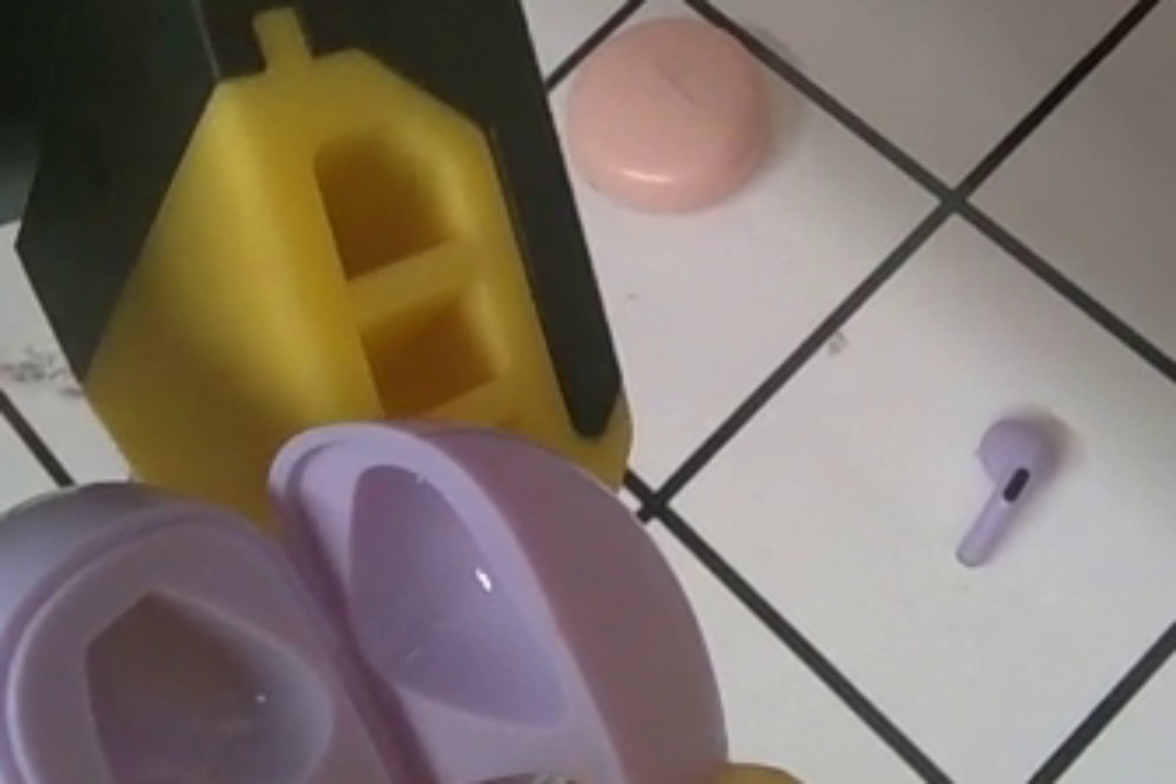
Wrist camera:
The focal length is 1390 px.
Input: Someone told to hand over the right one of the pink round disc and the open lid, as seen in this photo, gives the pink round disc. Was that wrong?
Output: No
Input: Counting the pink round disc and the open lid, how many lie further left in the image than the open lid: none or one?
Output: None
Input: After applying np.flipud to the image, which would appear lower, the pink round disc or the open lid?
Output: The pink round disc
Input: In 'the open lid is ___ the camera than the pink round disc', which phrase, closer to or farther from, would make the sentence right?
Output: Closer to
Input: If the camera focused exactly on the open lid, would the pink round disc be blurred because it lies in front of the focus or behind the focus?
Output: Behind the focus
